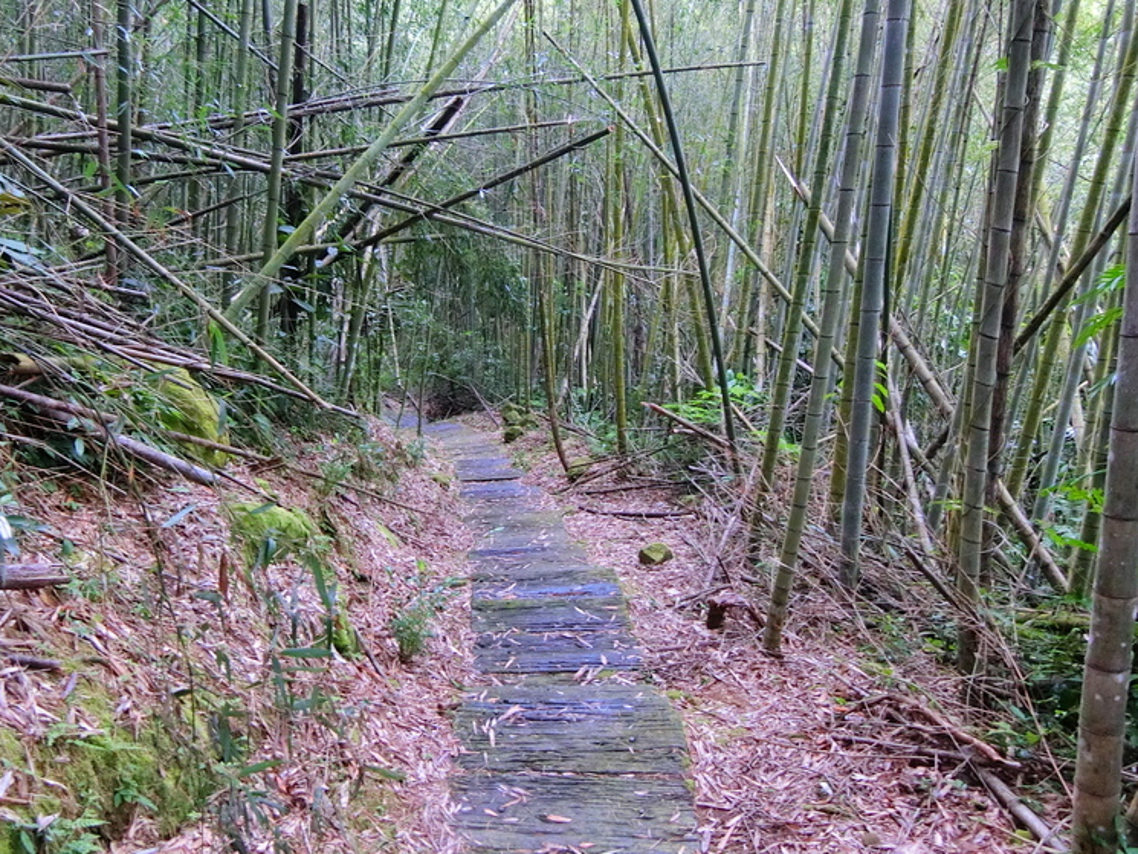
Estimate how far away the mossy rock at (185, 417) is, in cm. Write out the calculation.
Edge pixels: (159, 373), (225, 464)
Actual size ≈ 38.1 cm
Size in pixels = √((225 − 159)² + (464 − 373)²) = 112 px
Focal length ≈ 830 px
Distance from the camera = focal length × actual size ÷ size in pixels = 830 × 38.1 ÷ 112 = 282.3 cm
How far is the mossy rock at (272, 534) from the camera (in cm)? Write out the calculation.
Edge pixels: (230, 532), (319, 532)
Actual size ≈ 29.0 cm
Size in pixels = 319 − 230 = 89 px
Distance from the camera = focal length × actual size ÷ size in pixels = 830 × 29.0 ÷ 89 = 270.4 cm
